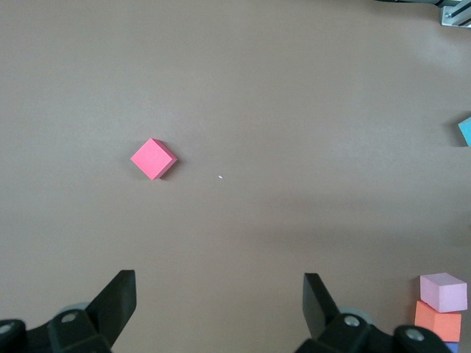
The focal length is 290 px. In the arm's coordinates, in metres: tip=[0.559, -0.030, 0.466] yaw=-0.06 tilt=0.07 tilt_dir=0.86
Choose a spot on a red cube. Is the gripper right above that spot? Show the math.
Red cube: at (153, 158)
Spot straight below the gripper: (224, 201)
Gap right in the picture ≈ -0.137 m
Gap up in the picture ≈ 0.095 m
Picture right, in the arm's axes = (cos(yaw), sin(yaw)) = (cos(-0.06), sin(-0.06)) = (0.998, -0.060)
Picture up, in the arm's axes = (-sin(yaw), cos(yaw)) = (0.060, 0.998)
Move = gap right × picture right + gap up × picture up = -0.137 × (0.998, -0.060) + 0.095 × (0.060, 0.998) = (-0.131, 0.103) m
Target = tip + move = (0.559, -0.030) + (-0.131, 0.103) = (0.428, 0.073) m
Distance to move = √((-0.131)² + 0.103²) = 0.167 m
Lined up (within 0.02 m)? 0.167 ≥ 0.02, so no
